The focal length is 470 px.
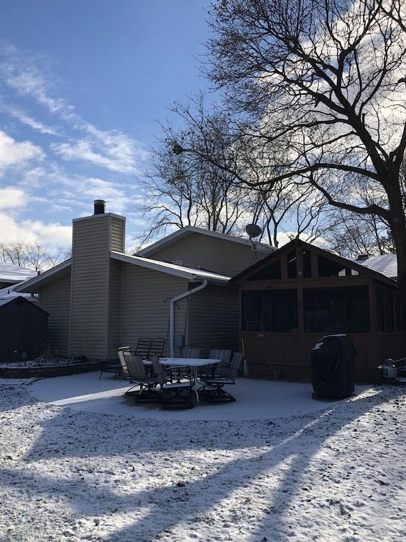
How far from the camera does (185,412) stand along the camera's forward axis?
8.06m

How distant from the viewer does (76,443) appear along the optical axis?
604 cm

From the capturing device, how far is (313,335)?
11.7 m

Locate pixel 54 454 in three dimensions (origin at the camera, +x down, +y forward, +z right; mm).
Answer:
(2182, 5588, -1768)

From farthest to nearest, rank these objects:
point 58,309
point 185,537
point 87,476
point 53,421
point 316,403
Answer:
point 58,309, point 316,403, point 53,421, point 87,476, point 185,537

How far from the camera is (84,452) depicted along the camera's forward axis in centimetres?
566

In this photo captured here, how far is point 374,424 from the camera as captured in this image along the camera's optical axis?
7094 millimetres

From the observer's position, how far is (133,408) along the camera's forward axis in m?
8.36

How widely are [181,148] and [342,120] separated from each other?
506 cm

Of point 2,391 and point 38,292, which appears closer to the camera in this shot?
point 2,391

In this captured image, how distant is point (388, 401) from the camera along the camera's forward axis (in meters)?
8.92

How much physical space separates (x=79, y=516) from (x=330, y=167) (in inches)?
504

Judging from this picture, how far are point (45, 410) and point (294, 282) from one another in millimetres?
6753

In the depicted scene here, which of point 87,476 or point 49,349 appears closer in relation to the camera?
point 87,476

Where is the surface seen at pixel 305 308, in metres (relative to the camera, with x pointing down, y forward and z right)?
(0.95, 11.94, 2.60)

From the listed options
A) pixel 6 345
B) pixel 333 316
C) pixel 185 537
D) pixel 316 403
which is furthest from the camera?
pixel 6 345

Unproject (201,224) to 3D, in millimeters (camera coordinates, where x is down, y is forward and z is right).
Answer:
(-3288, 33120, -139)

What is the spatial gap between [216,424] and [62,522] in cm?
377

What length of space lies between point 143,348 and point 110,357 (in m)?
1.10

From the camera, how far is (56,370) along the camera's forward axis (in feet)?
41.2

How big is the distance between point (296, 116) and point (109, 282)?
7908 mm

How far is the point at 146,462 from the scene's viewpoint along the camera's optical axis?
522cm

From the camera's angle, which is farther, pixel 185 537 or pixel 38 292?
pixel 38 292
